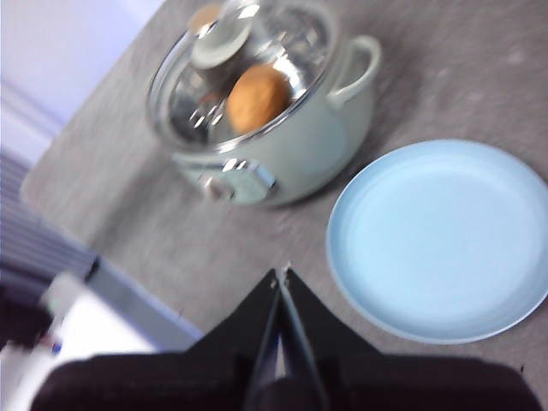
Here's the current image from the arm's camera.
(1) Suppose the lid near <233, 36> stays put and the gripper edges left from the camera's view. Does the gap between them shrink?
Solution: Yes.
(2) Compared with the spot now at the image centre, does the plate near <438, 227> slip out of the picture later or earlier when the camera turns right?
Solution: Later.
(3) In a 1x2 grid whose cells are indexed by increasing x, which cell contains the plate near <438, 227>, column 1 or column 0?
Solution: Column 1.
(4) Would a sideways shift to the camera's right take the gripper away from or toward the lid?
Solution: Away from.
